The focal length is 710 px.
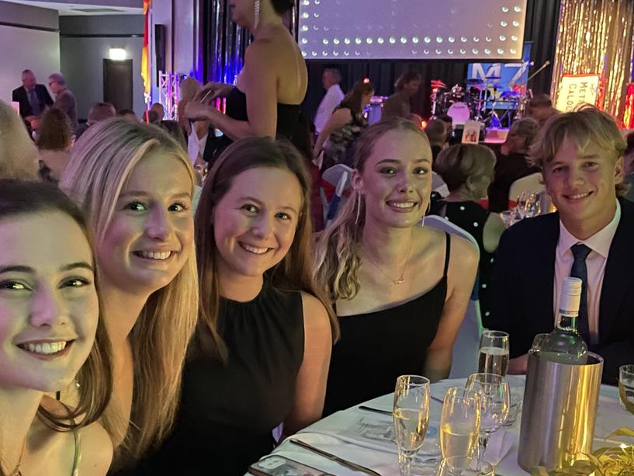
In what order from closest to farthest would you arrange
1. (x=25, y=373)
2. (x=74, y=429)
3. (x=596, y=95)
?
(x=25, y=373) → (x=74, y=429) → (x=596, y=95)

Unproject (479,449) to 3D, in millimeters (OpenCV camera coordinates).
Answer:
(291, 380, 1298)

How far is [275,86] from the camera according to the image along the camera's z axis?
9.22ft

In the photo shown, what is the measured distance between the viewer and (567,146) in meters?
2.41

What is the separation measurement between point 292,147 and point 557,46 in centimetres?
946

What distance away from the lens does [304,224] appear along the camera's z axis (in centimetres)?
207

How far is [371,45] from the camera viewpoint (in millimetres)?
6975

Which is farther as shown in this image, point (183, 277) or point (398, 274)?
point (398, 274)

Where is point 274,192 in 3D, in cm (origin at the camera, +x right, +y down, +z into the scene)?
(-12, -12, 192)

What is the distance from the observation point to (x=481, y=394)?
55.8 inches

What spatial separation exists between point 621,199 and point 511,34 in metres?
4.45

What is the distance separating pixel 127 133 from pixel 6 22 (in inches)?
470

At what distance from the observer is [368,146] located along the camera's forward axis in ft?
7.98

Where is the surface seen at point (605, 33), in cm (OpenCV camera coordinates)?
(409, -291, 1027)

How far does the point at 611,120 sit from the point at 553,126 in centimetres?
20

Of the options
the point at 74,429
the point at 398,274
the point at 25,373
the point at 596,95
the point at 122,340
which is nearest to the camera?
the point at 25,373

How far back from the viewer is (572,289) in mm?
1349

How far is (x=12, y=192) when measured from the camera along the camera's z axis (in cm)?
117

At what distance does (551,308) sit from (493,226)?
4.95 ft

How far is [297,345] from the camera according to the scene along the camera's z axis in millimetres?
1957

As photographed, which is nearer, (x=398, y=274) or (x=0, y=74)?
(x=398, y=274)

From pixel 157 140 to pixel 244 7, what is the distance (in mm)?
1289

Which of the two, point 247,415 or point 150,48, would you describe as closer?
point 247,415
